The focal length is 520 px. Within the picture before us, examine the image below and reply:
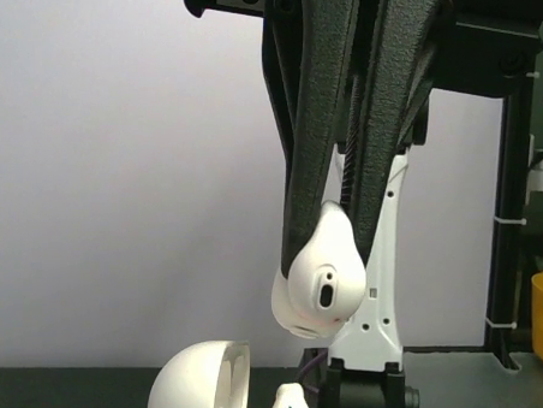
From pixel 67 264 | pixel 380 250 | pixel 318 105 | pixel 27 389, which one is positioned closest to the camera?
pixel 318 105

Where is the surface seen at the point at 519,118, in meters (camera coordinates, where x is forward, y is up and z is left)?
(0.707, 0.117, -0.341)

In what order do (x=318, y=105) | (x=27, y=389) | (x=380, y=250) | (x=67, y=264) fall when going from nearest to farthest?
1. (x=318, y=105)
2. (x=380, y=250)
3. (x=27, y=389)
4. (x=67, y=264)

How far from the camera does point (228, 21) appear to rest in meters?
0.71

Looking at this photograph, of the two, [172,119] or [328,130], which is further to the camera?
[172,119]

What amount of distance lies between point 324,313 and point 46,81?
0.74m

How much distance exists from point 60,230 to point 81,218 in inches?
1.39

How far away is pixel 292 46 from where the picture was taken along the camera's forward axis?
0.12m

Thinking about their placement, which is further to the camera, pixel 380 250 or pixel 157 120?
pixel 157 120

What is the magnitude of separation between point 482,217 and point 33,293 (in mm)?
672

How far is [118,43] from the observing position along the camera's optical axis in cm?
71.8

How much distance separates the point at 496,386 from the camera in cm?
68.9

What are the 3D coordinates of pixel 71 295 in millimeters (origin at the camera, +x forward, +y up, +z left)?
(780, -135, 296)

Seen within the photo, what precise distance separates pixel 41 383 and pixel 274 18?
73.9 centimetres

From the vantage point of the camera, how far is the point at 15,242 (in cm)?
76.9

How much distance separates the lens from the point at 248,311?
78.4 cm

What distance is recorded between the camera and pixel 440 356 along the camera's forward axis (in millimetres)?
772

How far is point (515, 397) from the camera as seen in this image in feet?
2.17

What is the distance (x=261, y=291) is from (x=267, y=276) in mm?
26

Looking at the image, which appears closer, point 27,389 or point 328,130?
point 328,130

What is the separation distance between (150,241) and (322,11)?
0.71 meters

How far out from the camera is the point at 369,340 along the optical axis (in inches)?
17.01

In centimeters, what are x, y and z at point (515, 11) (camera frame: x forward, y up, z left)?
(13.6, 5.1, -6.5)
